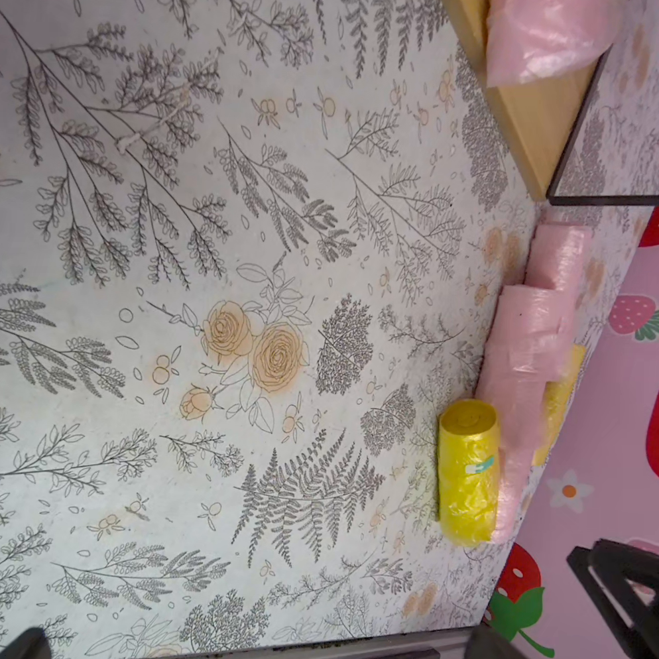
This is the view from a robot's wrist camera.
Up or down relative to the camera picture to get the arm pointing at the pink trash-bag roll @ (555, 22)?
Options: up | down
up
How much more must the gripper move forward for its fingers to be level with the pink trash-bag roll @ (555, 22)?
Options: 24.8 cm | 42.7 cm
24.8 cm
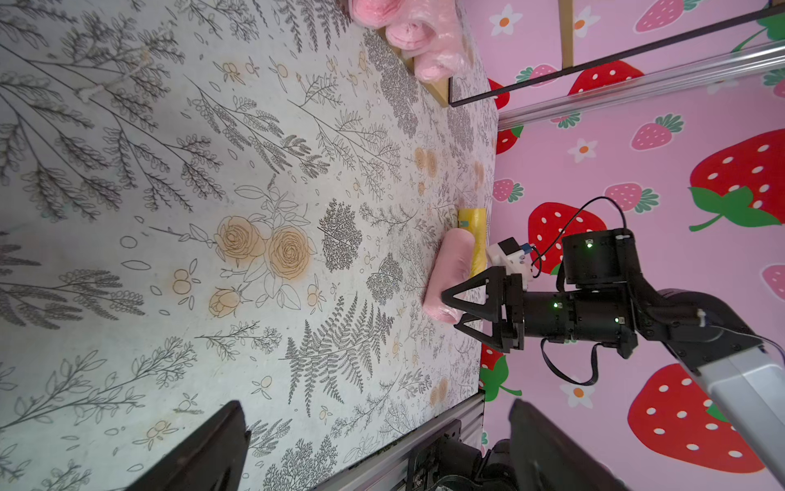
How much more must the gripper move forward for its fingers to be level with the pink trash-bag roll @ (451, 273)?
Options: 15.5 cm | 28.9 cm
28.9 cm
